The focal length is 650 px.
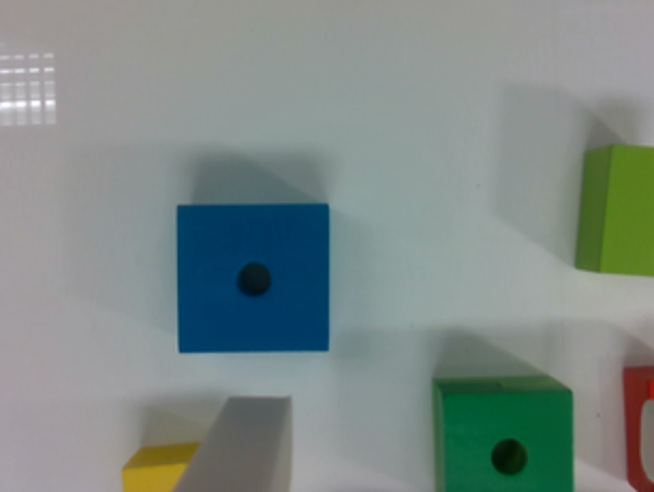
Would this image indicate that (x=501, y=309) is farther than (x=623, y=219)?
Yes

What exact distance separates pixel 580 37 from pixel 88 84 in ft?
0.80

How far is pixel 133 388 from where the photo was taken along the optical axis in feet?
1.09

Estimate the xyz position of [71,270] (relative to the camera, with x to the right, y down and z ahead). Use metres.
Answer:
(-0.128, 0.012, 0.330)

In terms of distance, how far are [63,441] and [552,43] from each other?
12.39 inches

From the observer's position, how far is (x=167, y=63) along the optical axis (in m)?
0.33

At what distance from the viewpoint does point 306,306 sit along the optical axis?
30.2 cm

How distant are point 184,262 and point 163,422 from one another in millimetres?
90

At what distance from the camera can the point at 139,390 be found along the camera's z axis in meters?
0.33

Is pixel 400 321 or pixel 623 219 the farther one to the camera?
pixel 400 321

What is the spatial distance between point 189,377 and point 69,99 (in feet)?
0.49

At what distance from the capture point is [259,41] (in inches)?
12.79

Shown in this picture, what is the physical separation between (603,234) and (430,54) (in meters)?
0.12

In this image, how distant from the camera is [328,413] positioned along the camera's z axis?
1.096ft

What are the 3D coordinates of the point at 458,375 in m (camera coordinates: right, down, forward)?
(0.067, 0.065, 0.333)

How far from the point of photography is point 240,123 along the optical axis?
327 millimetres

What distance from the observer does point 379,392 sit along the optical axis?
0.33 m

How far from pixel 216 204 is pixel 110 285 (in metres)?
0.07

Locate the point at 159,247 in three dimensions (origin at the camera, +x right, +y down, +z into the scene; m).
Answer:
(-0.084, 0.001, 0.330)

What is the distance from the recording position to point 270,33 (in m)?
0.33
